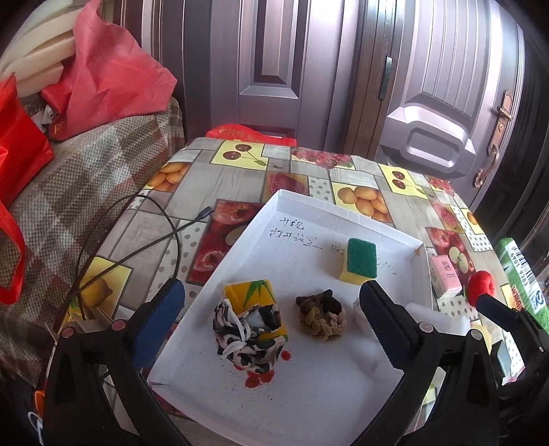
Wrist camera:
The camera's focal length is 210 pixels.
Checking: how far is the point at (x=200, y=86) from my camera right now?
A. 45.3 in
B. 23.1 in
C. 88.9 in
B.
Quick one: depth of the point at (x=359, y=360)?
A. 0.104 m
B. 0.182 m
B.
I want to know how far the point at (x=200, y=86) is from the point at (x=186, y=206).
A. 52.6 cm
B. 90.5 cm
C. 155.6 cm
A.
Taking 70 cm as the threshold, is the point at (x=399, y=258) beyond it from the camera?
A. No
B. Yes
A.
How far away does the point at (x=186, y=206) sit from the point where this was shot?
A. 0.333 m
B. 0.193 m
A.
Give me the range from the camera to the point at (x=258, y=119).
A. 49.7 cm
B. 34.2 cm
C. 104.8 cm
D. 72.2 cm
D.
